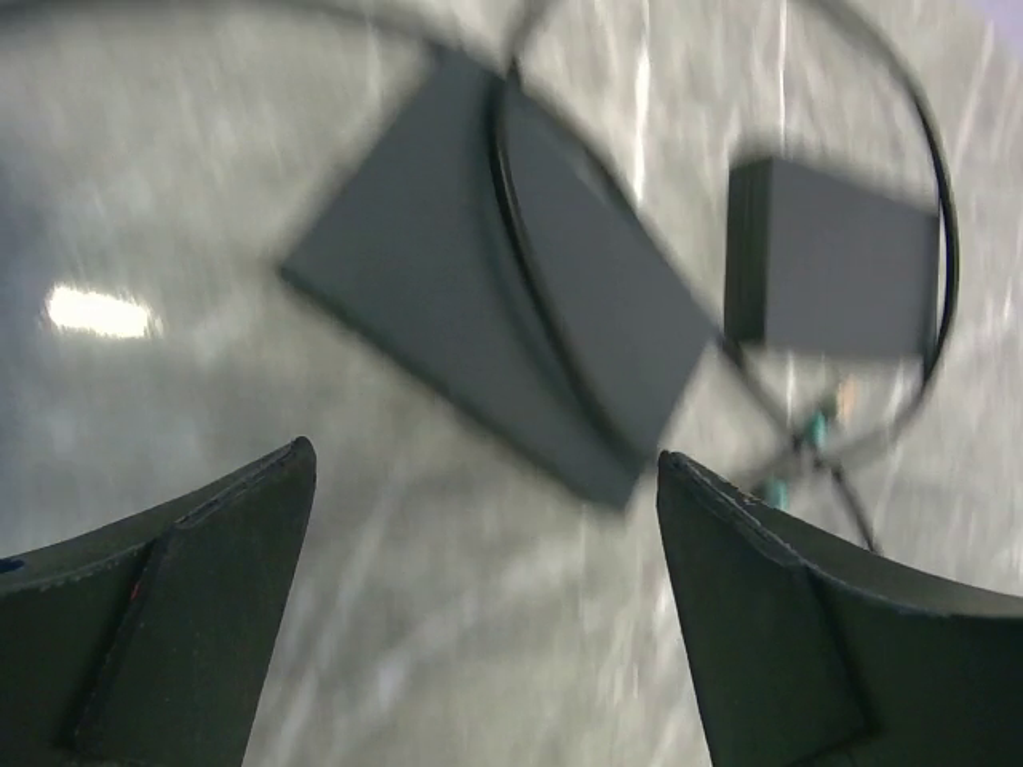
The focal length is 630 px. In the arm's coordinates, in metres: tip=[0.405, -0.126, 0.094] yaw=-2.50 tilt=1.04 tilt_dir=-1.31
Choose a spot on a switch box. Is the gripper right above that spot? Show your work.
Switch box: at (833, 258)
Where the gripper would land: (370, 446)
Gap right in the picture ≈ 0.227 m
Gap up in the picture ≈ 0.091 m
Picture right, in the arm's axes = (cos(yaw), sin(yaw)) = (cos(-2.50), sin(-2.50)) = (-0.801, -0.598)
Picture up, in the arm's axes = (-sin(yaw), cos(yaw)) = (0.598, -0.801)
Move = gap right × picture right + gap up × picture up = 0.227 × (-0.801, -0.598) + 0.091 × (0.598, -0.801) = (-0.127, -0.209) m
New position = tip + move = (0.405, -0.126) + (-0.127, -0.209) = (0.278, -0.335) m
Length of the move = √((-0.127)² + (-0.209)²) = 0.245 m
Lined up (within 0.02 m)? 0.245 ≥ 0.02, so no
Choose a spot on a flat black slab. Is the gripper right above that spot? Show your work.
Flat black slab: at (464, 320)
Where the gripper would land: (370, 446)
Gap right in the picture ≈ 0.023 m
Gap up in the picture ≈ 0.042 m
Picture right, in the arm's axes = (cos(yaw), sin(yaw)) = (cos(-2.50), sin(-2.50)) = (-0.801, -0.598)
Picture up, in the arm's axes = (-sin(yaw), cos(yaw)) = (0.598, -0.801)
Move = gap right × picture right + gap up × picture up = 0.023 × (-0.801, -0.598) + 0.042 × (0.598, -0.801) = (0.007, -0.047) m
New position = tip + move = (0.405, -0.126) + (0.007, -0.047) = (0.412, -0.173) m
Length of the move = √(0.007² + (-0.047)²) = 0.048 m
Lined up (within 0.02 m)? 0.048 ≥ 0.02, so no
